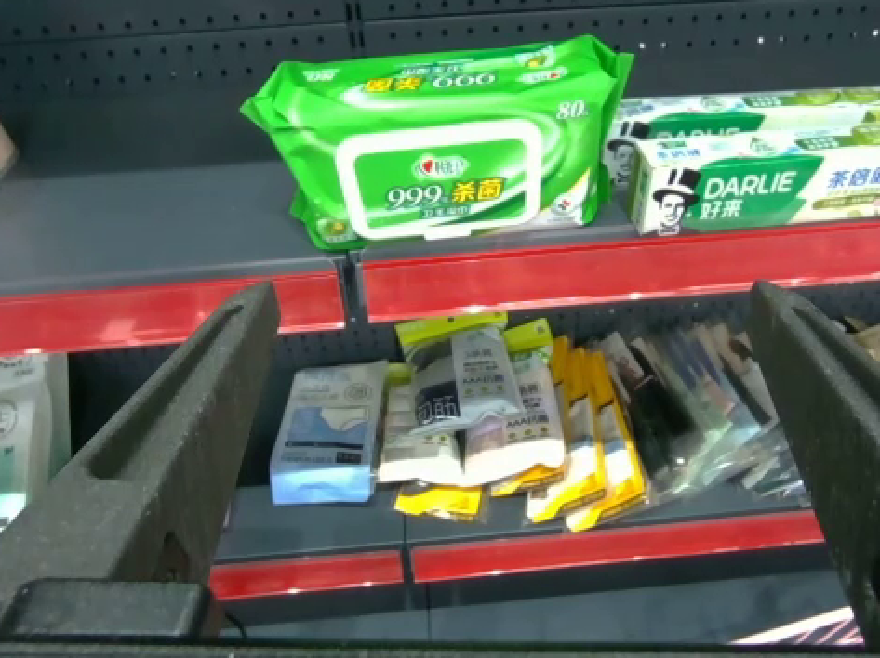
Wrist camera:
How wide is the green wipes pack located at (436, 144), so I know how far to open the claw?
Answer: Approximately 107 millimetres.
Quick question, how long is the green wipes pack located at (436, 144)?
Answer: Approximately 179 millimetres.
